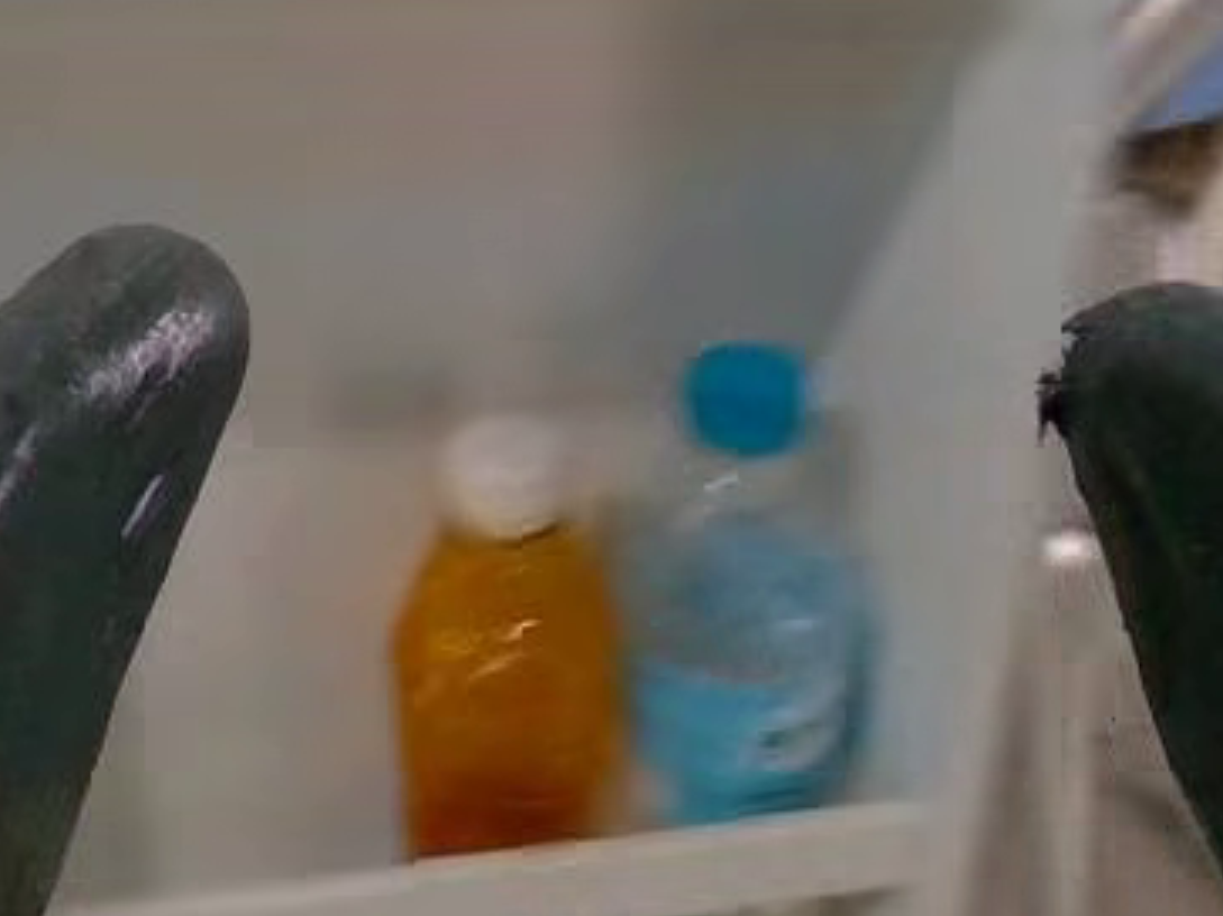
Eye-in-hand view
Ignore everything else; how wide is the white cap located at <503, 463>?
approx. 3.0 cm
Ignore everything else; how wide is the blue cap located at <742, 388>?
approx. 2.7 cm
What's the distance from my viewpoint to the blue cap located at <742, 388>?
approx. 30.4 cm
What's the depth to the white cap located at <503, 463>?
approx. 33.1 cm
